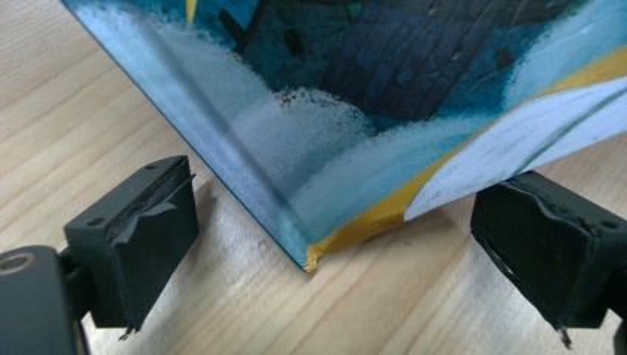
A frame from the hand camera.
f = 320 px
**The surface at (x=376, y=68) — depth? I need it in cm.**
It's about 7.0 centimeters away.

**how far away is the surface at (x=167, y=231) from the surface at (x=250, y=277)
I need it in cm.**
Close to 3.0 centimeters.

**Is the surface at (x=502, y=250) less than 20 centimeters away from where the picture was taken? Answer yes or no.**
Yes.

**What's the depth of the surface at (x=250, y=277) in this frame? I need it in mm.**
Approximately 95 millimeters.

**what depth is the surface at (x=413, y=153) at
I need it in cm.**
The camera is 8.0 centimeters from the surface at (x=413, y=153).

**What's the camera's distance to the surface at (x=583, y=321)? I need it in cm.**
Looks like 6.4 centimeters.

